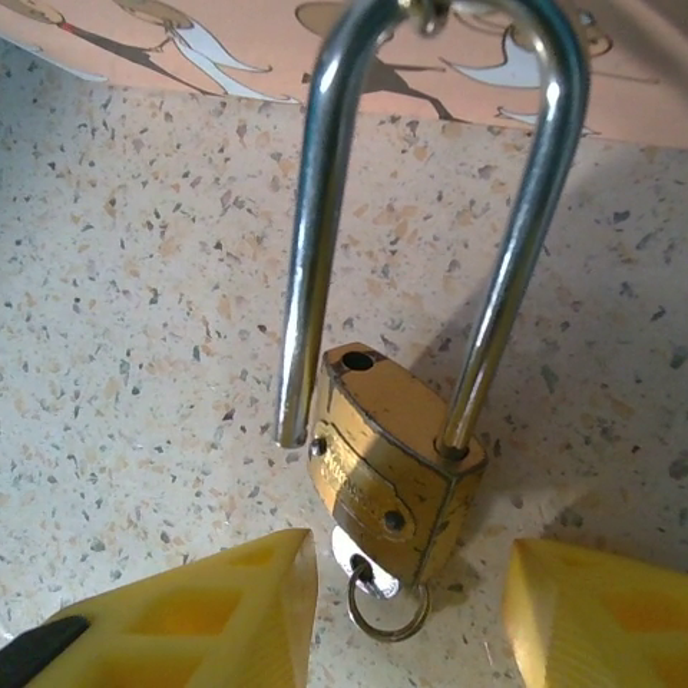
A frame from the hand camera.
lateral and vertical gripper move to the shackle seen at 367,22 (cm; count left and down as positive): [0.5, -7.6]
in-plane offset from the gripper's centerline to the padlock seen at 396,455 (cm; use signs: + is left and down): [0.3, -2.5]
